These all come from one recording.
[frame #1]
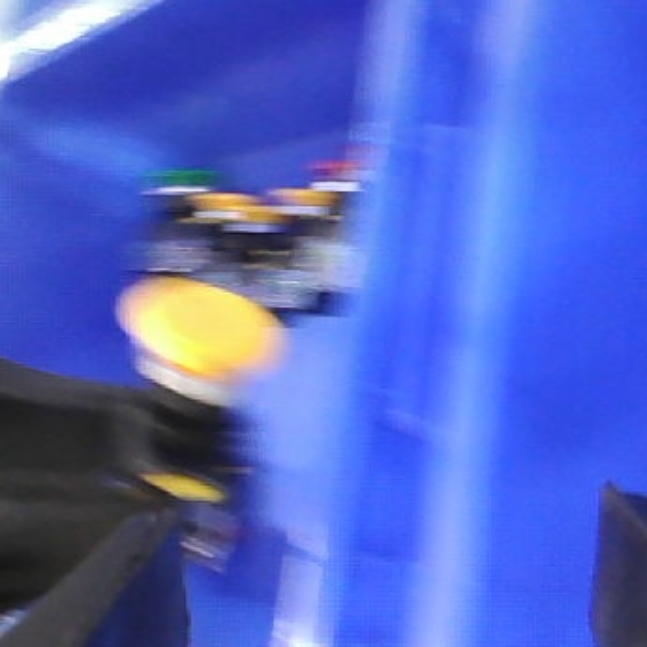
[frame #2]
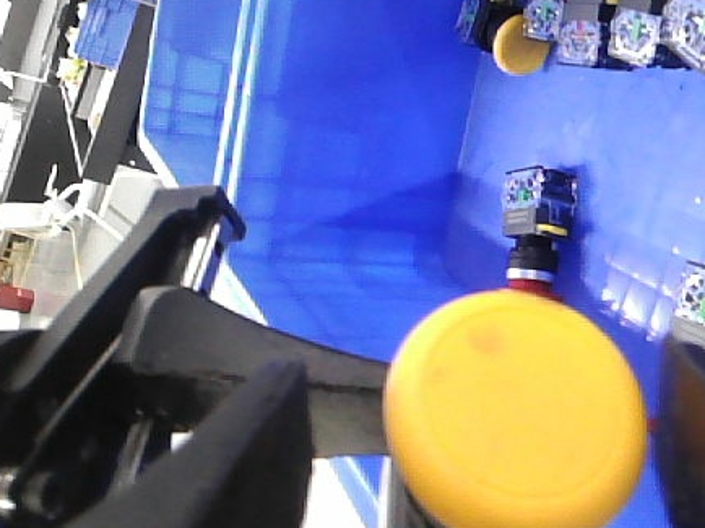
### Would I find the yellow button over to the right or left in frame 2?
Right

